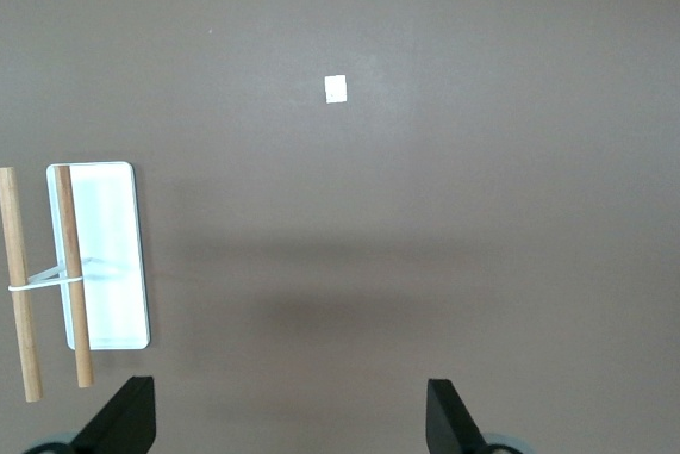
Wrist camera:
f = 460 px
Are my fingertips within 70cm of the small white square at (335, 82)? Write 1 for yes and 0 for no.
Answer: 1
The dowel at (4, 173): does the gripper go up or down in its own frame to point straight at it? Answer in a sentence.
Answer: To aim directly at the dowel at (4, 173), the end effector must shift, in its own frame, up.
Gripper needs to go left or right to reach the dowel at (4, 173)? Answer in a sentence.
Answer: To reach the dowel at (4, 173), the hand has to go left.
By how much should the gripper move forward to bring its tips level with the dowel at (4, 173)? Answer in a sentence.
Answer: In the pointing direction, the distance still to close between the jaws and the dowel at (4, 173) is 0.281m.
